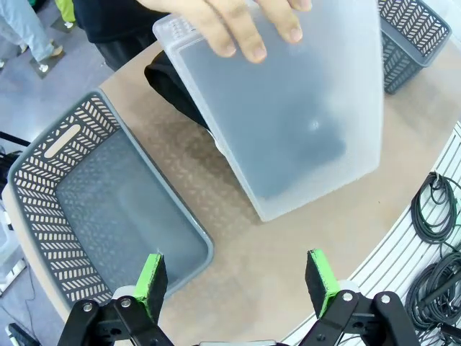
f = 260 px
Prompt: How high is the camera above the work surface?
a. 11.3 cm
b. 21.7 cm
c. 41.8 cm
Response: c

